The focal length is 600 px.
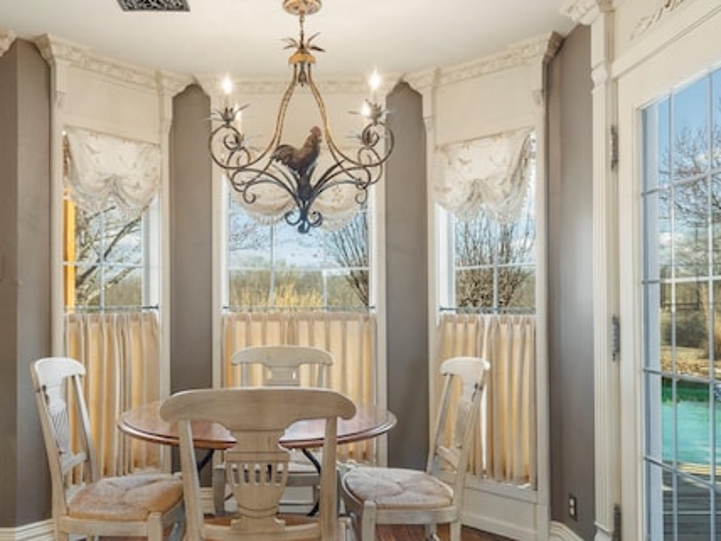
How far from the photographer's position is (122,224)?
3.38 metres

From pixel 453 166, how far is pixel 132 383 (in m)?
2.19

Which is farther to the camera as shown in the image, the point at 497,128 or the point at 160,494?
the point at 497,128

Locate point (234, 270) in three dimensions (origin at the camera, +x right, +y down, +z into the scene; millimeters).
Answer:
(-766, 1, 3613)

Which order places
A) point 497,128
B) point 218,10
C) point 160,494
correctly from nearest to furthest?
point 160,494 → point 218,10 → point 497,128

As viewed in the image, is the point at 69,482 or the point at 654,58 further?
the point at 69,482

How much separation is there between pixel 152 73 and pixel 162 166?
0.53 meters

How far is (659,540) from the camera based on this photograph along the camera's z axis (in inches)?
92.3

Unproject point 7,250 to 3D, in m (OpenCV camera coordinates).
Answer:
(-1.76, -0.10, 2.85)

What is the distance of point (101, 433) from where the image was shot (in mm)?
3117

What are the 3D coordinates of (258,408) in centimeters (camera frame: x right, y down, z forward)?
(-28, 38, 162)

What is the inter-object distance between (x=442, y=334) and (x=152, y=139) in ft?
6.61

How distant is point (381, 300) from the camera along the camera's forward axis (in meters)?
3.55

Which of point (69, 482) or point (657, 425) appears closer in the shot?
point (657, 425)

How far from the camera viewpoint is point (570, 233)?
3.04m

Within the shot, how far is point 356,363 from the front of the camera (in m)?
3.54

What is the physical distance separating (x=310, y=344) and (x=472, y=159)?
4.55 feet

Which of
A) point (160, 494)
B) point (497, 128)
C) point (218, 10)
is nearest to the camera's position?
point (160, 494)

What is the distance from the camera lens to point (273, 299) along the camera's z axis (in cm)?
362

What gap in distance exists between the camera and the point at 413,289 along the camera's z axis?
11.8ft

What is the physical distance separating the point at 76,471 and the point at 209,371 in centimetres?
89

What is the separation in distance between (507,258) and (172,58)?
2.14 m

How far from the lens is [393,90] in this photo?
364 centimetres
